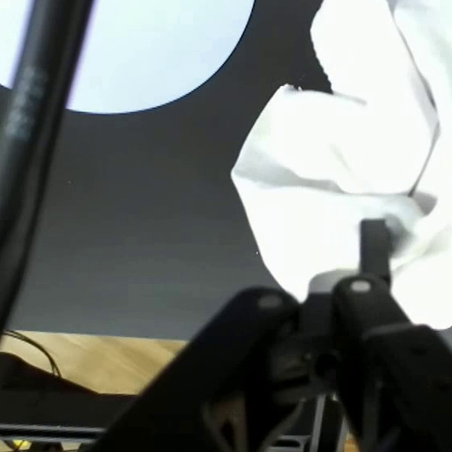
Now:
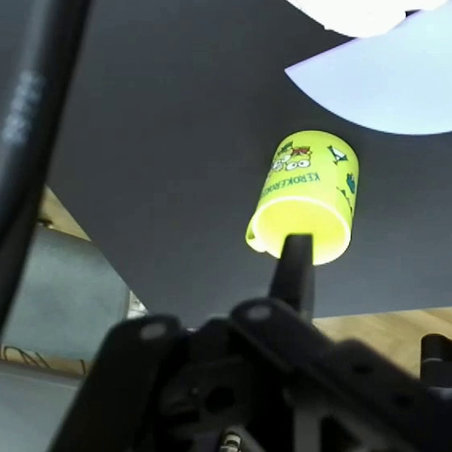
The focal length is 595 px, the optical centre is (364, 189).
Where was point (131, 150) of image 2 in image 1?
out of view
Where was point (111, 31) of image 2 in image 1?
out of view
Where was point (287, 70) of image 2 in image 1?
out of view
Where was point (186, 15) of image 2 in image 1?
out of view
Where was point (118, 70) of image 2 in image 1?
out of view
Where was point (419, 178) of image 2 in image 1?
[67, 166]
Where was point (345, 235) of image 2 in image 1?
out of view
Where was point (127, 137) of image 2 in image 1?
out of view
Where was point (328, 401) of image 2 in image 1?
on the gripper
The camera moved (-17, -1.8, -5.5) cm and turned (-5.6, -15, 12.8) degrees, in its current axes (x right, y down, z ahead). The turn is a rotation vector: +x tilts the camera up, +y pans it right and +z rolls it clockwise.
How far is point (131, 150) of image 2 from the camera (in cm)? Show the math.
Match in image 1: out of view, so can't triangulate
Depth ~ 60.3 cm
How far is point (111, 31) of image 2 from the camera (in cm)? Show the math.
Match in image 1: out of view, so can't triangulate
Depth ~ 51.3 cm
